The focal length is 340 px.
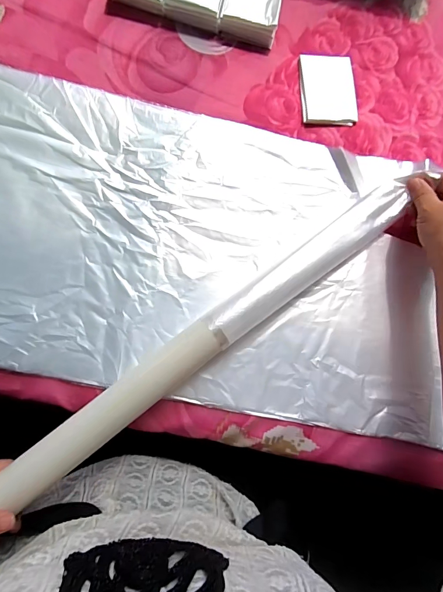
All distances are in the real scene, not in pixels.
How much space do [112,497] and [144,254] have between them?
24.6cm

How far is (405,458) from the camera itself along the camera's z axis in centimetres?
36.8

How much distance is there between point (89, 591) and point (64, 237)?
0.961ft

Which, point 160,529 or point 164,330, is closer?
point 160,529

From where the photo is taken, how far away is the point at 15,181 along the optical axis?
34.9cm

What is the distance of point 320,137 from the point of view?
1.278 feet

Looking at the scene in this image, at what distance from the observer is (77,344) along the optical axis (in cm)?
34.1

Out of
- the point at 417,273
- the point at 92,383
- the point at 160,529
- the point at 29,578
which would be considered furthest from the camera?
the point at 417,273

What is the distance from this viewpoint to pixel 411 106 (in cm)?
40.3

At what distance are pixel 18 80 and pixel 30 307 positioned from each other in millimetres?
243

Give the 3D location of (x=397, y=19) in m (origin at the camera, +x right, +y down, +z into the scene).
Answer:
(0.216, -0.338, 0.411)

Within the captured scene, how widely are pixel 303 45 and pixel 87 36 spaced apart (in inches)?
9.75

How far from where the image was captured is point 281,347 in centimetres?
36.3

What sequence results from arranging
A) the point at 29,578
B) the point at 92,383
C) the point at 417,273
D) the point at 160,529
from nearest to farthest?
the point at 29,578 → the point at 160,529 → the point at 92,383 → the point at 417,273

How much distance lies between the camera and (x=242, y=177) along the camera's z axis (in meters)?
0.374

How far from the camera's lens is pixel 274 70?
1.278ft

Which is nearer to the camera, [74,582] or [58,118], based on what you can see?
[74,582]

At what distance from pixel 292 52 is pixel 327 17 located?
2.57 inches

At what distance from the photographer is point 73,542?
244mm

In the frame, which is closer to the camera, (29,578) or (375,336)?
(29,578)

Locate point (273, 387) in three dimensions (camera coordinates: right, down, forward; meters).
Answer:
(0.055, 0.097, 0.356)

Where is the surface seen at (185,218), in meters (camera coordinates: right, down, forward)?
(-0.040, -0.084, 0.365)

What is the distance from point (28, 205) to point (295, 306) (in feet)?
0.989
